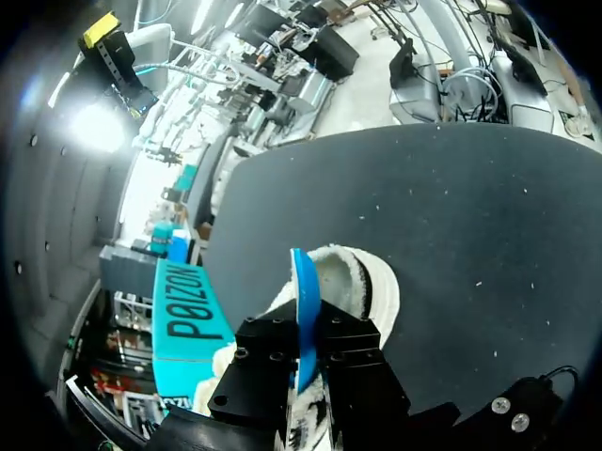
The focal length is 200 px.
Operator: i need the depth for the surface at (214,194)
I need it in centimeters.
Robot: The surface at (214,194) sits about 110.6 cm away.
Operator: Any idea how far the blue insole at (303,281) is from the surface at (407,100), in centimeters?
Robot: About 91.1 cm, straight-line.
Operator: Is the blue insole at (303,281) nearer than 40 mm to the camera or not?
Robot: no
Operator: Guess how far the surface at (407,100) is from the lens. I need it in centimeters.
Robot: Depth: 63.7 cm.
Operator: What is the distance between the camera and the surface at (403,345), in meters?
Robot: I'd say 0.122 m.
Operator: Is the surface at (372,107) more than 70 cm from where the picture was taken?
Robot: yes
